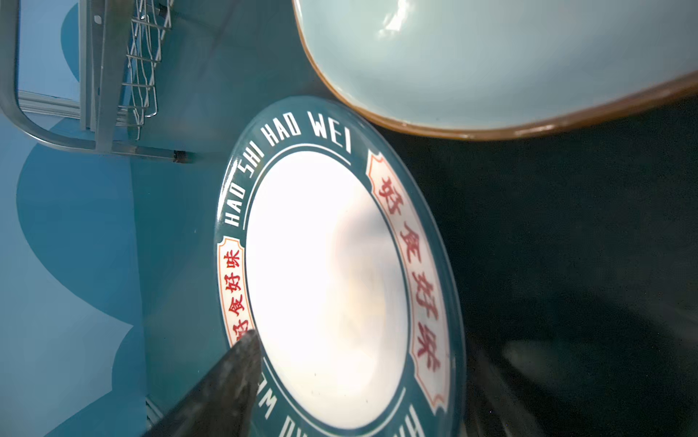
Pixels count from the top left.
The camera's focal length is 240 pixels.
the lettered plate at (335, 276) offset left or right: 0.008 metres left
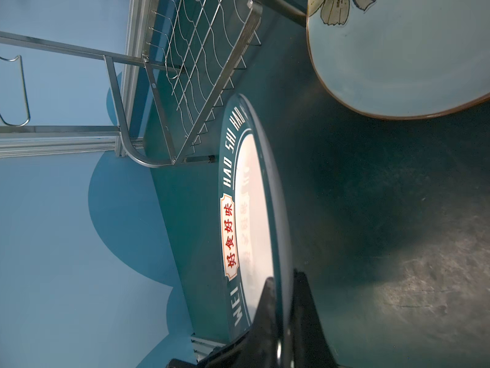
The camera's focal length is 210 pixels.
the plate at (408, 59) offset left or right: 0.111 metres right
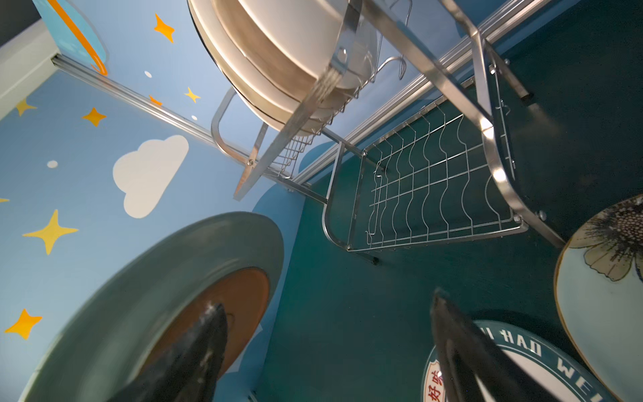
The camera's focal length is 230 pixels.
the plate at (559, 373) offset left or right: 0.231 metres right
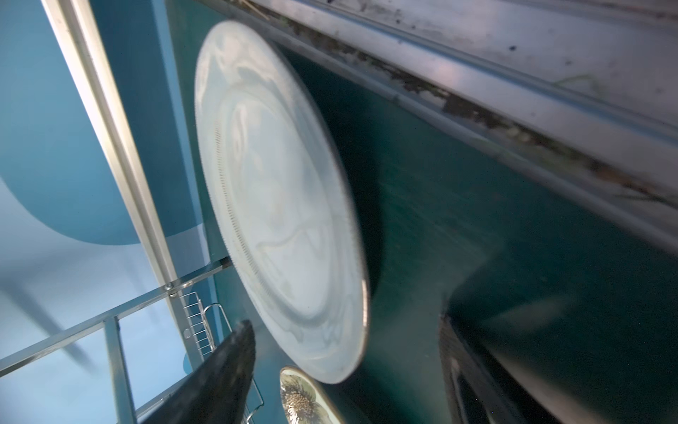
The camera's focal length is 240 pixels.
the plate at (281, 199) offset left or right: 0.039 metres left
